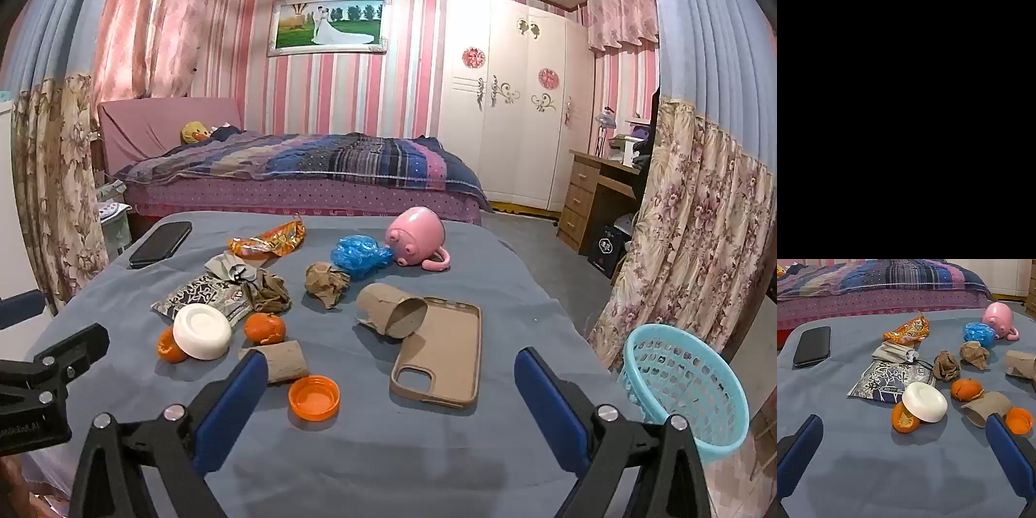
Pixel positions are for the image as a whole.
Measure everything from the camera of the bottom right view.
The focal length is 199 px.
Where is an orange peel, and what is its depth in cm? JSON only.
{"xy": [904, 418], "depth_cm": 22.9}
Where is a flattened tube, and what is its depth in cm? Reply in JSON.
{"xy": [986, 409], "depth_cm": 22.4}
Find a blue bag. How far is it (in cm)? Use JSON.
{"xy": [978, 333], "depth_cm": 36.9}
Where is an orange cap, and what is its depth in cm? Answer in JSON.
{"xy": [1019, 420], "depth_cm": 22.8}
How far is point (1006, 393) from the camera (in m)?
0.278
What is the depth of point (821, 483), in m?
0.173
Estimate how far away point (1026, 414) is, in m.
0.228
